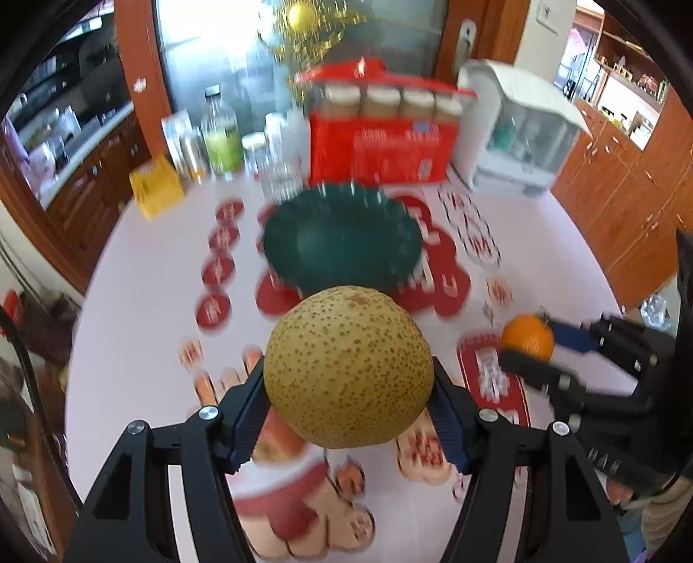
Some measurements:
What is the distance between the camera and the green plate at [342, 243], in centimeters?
It's 39.5 cm away.
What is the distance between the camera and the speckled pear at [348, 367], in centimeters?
It's 7.3 cm away.
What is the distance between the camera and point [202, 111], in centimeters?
It's 42.9 cm away.
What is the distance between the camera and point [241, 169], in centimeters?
It's 48.9 cm away.
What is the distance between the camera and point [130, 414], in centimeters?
It's 24.5 cm away.
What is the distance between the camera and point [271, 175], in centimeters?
It's 42.1 cm away.
